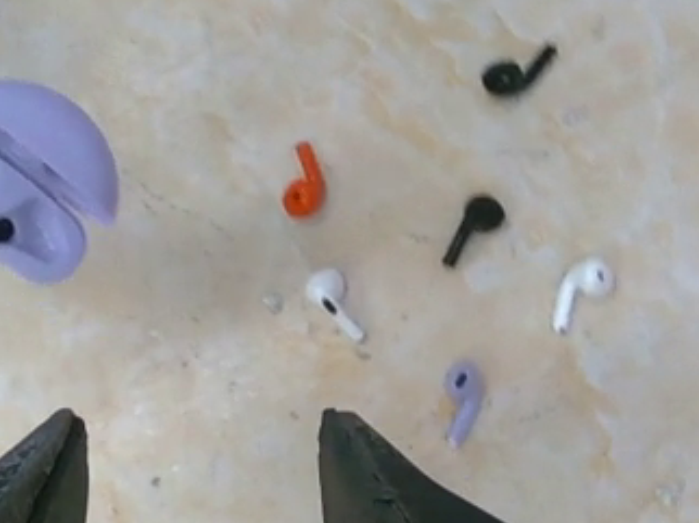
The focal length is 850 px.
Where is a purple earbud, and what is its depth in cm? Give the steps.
Pixel: (463, 383)
Opposite edges: (464, 361), (464, 439)
Size in pixels = 439 - 361 = 78 px
Actual size ~ 3.1 cm
Distance from the camera = focal length * actual size / size in pixels = 850 * 3.1 / 78 = 33.8 cm
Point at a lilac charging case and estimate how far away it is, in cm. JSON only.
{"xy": [29, 150], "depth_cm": 19.0}
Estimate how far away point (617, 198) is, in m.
0.341
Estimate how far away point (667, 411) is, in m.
0.330
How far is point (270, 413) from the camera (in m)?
0.354
